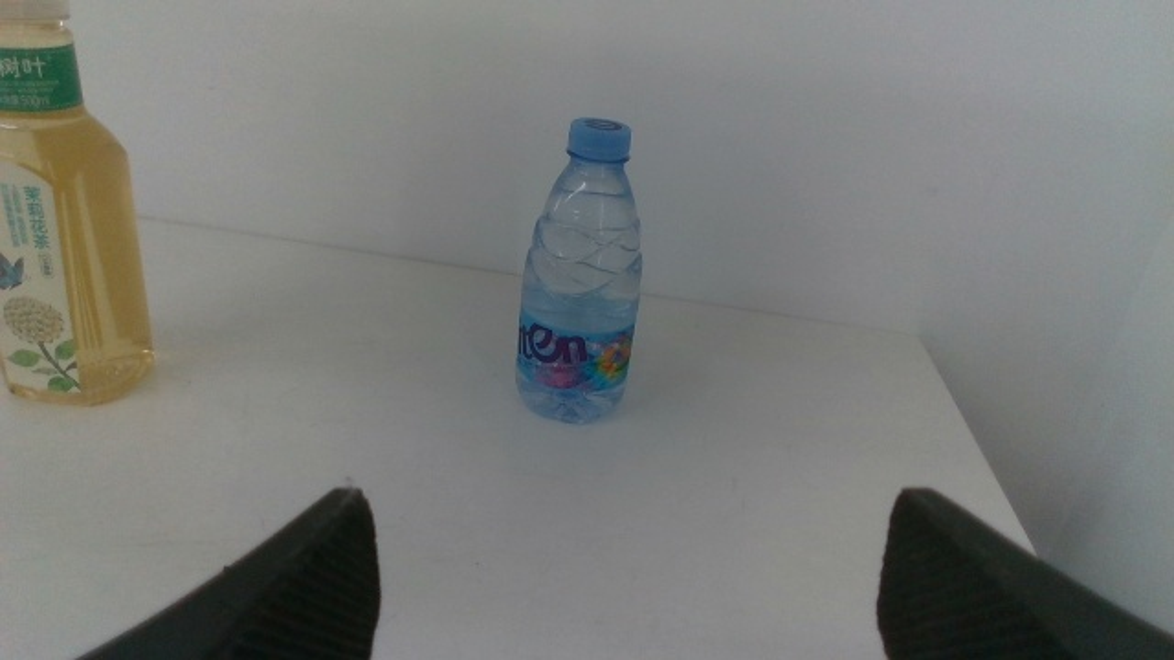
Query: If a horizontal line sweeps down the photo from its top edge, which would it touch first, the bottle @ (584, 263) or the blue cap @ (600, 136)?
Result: the blue cap
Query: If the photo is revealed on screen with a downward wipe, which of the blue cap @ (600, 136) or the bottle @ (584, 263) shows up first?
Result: the blue cap
